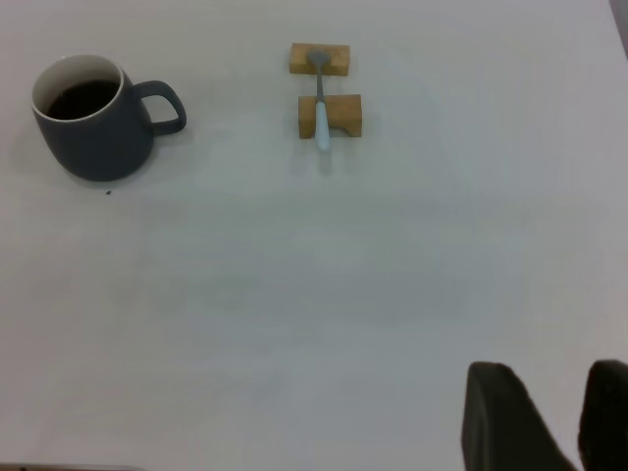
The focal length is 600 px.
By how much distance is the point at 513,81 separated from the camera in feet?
2.090

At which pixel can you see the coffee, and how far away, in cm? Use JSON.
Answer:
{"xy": [78, 97], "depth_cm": 55.4}

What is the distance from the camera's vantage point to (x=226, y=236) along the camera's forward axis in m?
0.551

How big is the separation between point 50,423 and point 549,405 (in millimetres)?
394

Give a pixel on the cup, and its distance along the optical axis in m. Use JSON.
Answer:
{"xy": [93, 128], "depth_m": 0.514}

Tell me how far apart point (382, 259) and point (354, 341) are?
0.083 m

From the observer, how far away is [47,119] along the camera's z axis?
0.500 m

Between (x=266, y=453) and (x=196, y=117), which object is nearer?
(x=266, y=453)

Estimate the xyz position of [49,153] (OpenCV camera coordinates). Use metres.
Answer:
(-0.255, -0.086, 0.592)

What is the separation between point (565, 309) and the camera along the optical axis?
519 mm

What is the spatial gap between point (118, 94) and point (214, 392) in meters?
0.264

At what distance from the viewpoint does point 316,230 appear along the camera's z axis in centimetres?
55.4

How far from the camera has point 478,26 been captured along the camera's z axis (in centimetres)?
67.4

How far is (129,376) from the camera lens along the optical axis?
1.609ft

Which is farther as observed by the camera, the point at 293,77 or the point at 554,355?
the point at 293,77

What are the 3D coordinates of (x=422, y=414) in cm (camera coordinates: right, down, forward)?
(9.0, 13.8, 47.6)

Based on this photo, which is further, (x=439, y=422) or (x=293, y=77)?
(x=293, y=77)

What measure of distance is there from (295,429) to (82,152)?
0.302m

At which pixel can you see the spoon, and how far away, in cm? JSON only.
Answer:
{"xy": [320, 103], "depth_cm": 58.1}

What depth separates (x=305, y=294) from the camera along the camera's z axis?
0.524m
